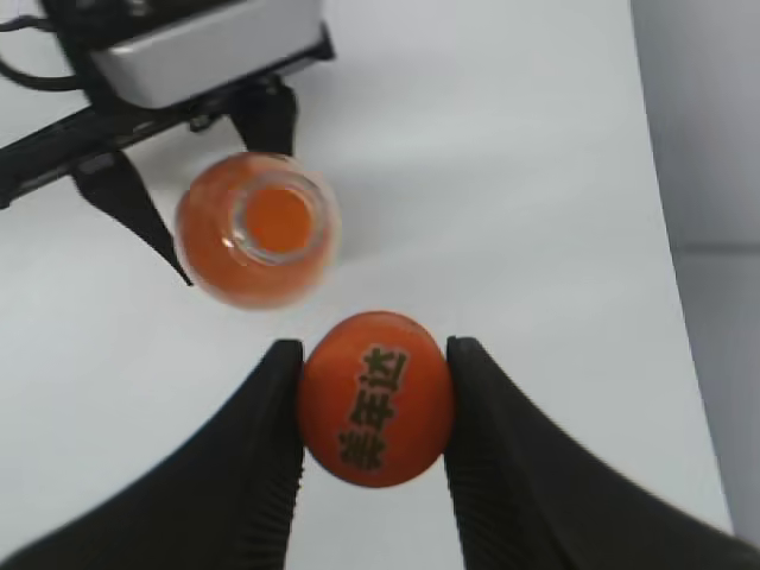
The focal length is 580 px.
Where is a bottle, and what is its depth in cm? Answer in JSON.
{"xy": [257, 220], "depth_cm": 18.6}
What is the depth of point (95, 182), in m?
0.25
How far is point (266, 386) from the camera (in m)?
0.10
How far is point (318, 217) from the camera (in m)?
0.20
